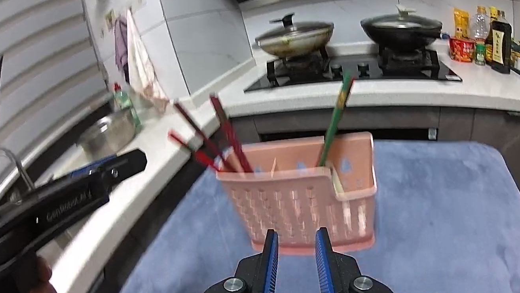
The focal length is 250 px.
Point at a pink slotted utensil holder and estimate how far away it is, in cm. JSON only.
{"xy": [305, 195], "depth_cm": 27.6}
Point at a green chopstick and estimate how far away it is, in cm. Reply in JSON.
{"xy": [334, 116], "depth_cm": 26.3}
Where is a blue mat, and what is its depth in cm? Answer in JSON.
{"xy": [451, 228], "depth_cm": 31.5}
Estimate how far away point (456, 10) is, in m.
0.769
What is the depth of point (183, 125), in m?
0.722
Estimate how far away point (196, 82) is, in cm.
82.8
